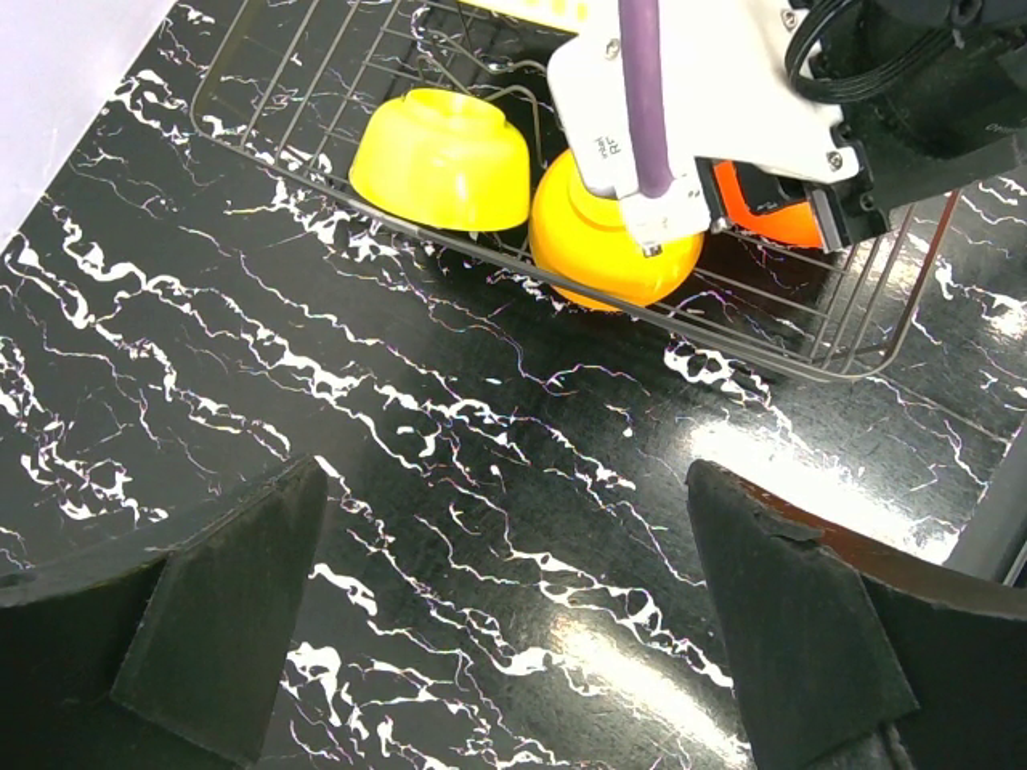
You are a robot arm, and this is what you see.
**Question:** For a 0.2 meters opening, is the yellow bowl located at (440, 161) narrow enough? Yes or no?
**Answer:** Yes

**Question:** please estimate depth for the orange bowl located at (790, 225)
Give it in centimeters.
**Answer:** Somewhere near 34.3 centimeters.

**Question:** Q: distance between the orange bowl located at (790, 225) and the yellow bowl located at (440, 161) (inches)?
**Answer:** Close to 7.7 inches.

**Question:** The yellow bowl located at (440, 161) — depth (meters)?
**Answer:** The camera is 0.339 meters from the yellow bowl located at (440, 161).

